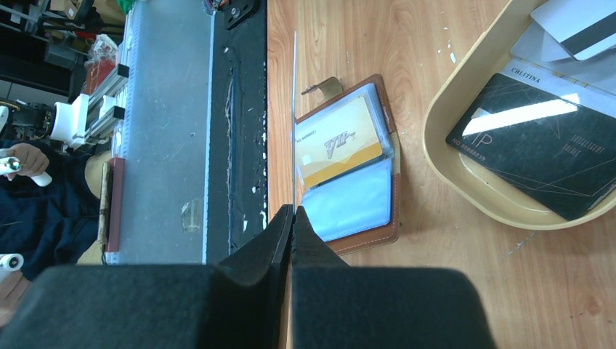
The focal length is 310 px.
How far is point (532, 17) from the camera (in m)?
0.188
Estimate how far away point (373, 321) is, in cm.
3.0
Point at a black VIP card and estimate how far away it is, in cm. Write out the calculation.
Location: (535, 137)
Edges: (515, 186), (570, 98)
Apparent span = √((570 - 515)² + (186 - 98)²) = 104 px
Actual span ≈ 5.7 cm
Distance from the camera = focal length × actual span / apparent span = 310 × 5.7 / 104 = 17.0 cm
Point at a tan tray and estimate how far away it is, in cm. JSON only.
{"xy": [503, 203], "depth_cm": 19.7}
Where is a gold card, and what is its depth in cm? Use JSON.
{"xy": [336, 138], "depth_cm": 27.7}
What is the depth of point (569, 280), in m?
0.173
